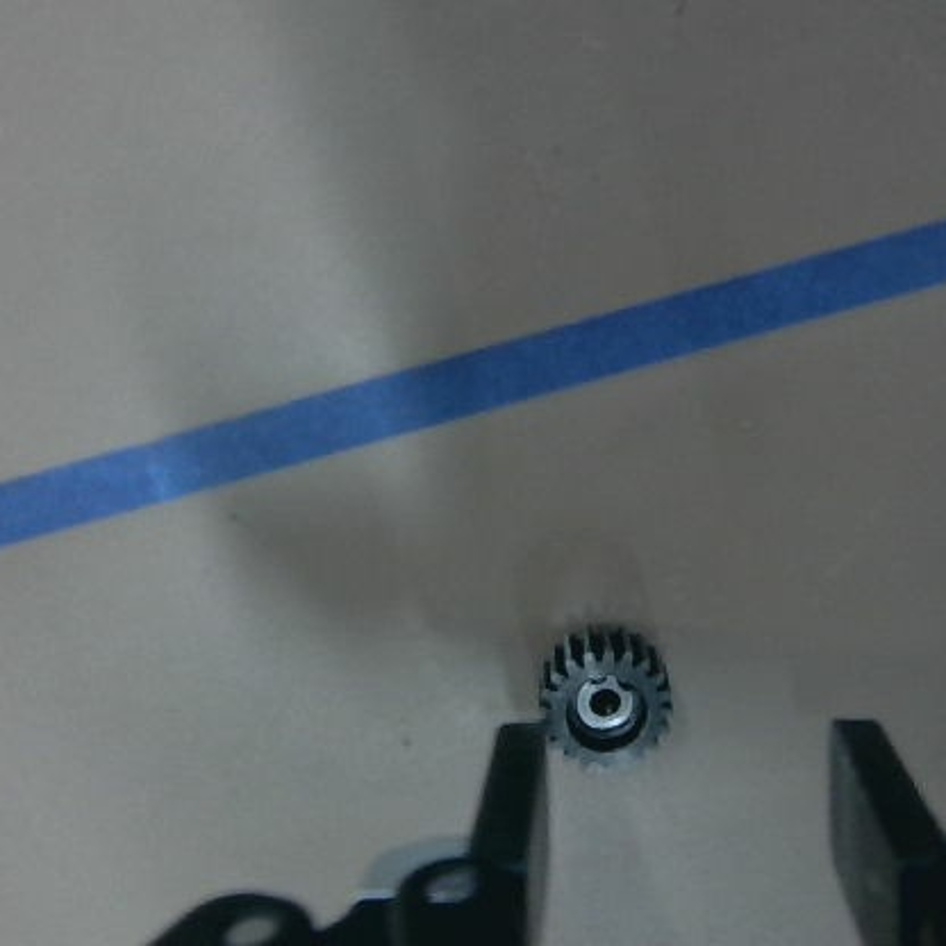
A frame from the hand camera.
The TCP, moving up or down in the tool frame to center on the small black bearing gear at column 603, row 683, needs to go 0.4 inches up.
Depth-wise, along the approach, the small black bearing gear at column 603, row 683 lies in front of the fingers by 0.5 inches.
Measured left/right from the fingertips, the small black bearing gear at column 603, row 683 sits 0.5 inches to the left.
